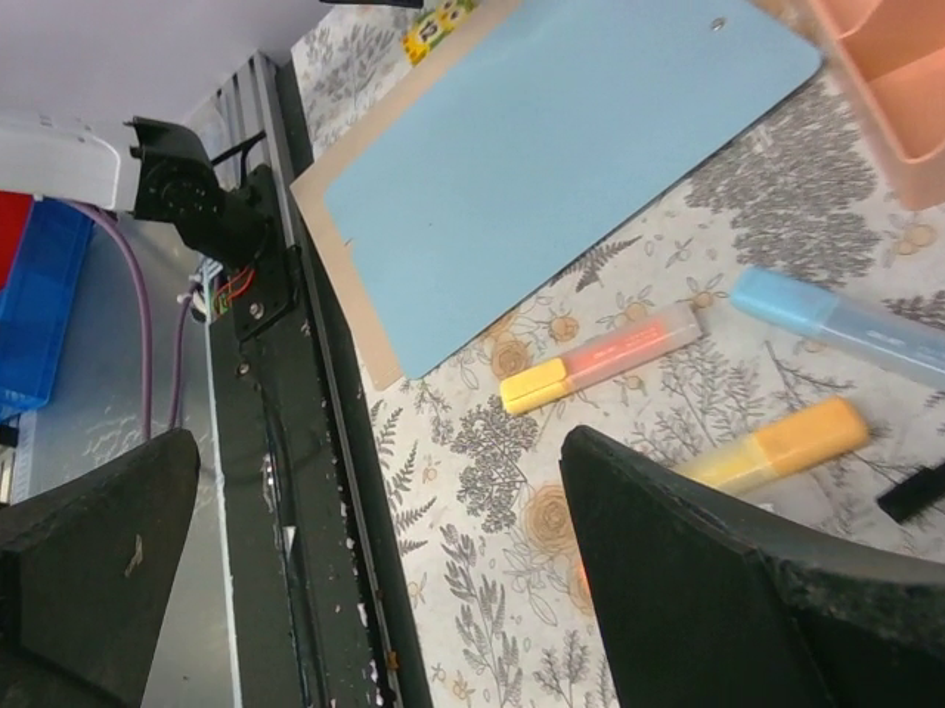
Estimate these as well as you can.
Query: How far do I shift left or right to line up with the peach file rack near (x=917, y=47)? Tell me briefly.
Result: From here, 0.267 meters to the right.
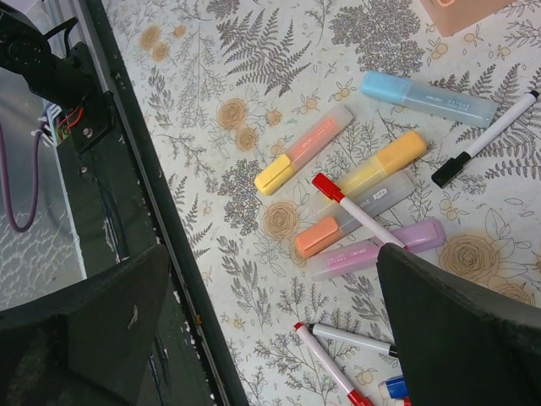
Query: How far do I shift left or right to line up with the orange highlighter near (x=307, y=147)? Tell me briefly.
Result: From here, 0.033 meters to the right.
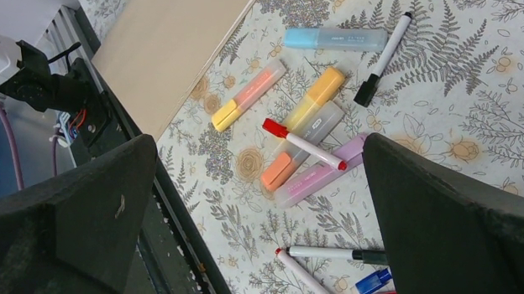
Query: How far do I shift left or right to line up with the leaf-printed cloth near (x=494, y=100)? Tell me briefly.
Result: From here, 0.200 meters to the right.
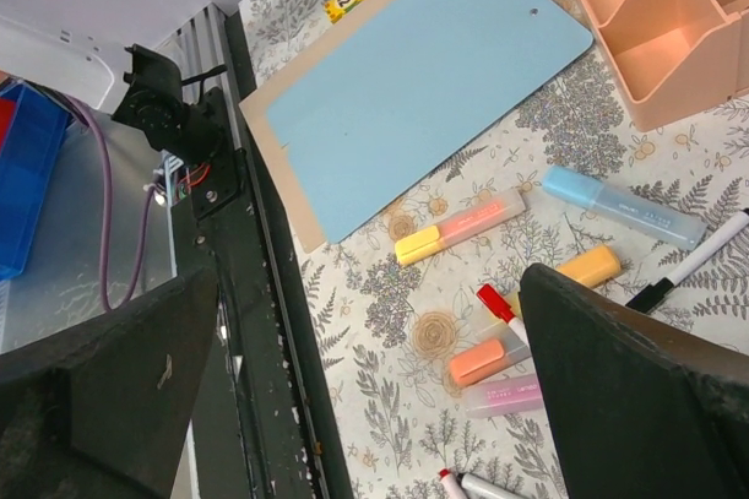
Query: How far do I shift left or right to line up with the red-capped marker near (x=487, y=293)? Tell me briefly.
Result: From here, 0.087 meters to the right.
